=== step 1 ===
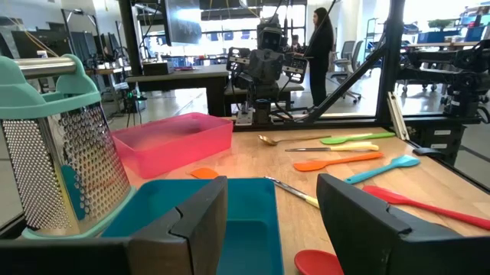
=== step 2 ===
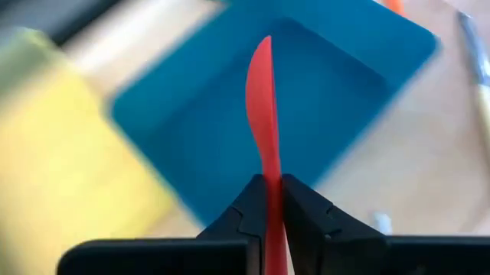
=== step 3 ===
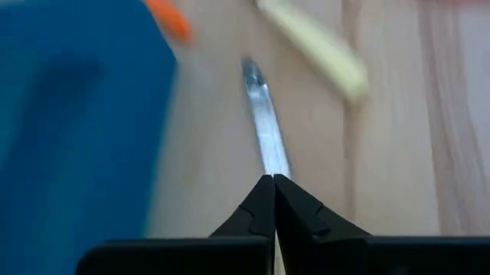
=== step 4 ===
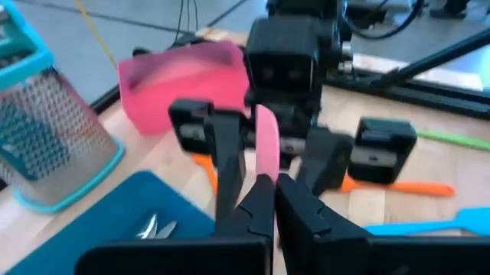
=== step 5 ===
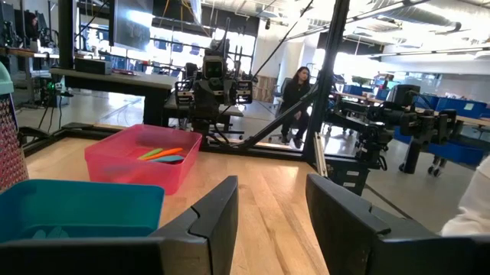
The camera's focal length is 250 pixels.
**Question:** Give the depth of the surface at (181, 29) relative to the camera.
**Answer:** About 157.4 in

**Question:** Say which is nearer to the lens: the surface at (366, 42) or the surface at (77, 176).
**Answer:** The surface at (77, 176)

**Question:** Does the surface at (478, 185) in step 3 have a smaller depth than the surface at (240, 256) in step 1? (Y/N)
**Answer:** Y

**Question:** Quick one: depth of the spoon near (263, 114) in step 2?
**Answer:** About 4.4 in

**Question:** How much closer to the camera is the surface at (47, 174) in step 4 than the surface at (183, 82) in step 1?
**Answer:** 31.7 in

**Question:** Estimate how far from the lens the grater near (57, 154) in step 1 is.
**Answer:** About 12.4 in

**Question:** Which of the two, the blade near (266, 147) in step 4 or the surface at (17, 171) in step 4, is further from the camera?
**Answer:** The surface at (17, 171) in step 4

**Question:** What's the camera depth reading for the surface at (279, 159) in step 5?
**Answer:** About 32.0 in

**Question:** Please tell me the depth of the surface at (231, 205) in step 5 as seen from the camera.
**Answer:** About 3.3 in

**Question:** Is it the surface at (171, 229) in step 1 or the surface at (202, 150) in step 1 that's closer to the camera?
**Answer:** The surface at (171, 229) in step 1

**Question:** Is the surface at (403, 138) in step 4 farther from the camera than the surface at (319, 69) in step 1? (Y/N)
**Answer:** N

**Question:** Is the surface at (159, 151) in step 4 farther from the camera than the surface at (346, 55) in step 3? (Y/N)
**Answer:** Y

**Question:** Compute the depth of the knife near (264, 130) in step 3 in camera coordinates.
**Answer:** About 6.7 in

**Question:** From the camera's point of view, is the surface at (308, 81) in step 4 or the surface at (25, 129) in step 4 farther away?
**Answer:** The surface at (25, 129) in step 4

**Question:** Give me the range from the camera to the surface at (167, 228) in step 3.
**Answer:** About 6.9 in

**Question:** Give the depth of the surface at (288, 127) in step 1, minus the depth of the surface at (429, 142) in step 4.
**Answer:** 13.0 in

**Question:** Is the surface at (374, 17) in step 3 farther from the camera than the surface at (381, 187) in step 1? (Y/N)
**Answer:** N

